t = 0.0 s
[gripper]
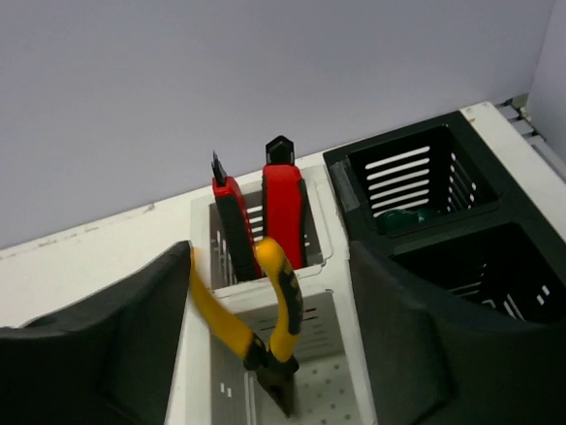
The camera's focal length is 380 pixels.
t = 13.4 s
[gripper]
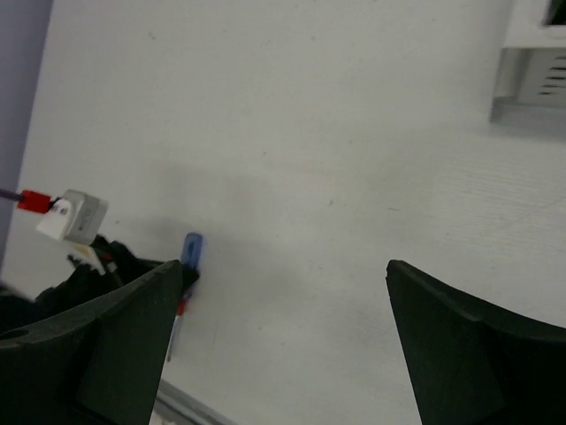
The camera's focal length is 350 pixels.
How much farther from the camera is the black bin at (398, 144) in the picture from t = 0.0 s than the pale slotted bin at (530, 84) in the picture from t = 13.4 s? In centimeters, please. 5.3
